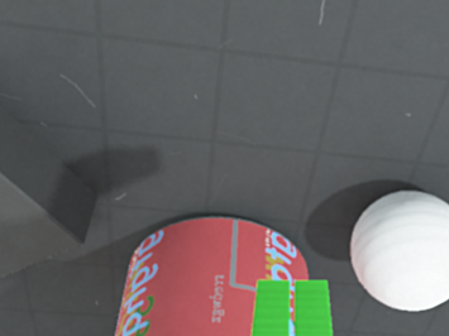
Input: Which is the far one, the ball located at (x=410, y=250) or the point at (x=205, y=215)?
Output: The point at (x=205, y=215)
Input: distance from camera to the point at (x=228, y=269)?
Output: 21.9 cm
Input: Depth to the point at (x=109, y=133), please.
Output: 21.8 cm
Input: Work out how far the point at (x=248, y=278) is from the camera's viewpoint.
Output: 21.8 cm
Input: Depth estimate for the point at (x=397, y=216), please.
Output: 20.5 cm
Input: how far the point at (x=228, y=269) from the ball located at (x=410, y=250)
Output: 6.3 cm
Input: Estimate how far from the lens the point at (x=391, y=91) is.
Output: 19.9 cm
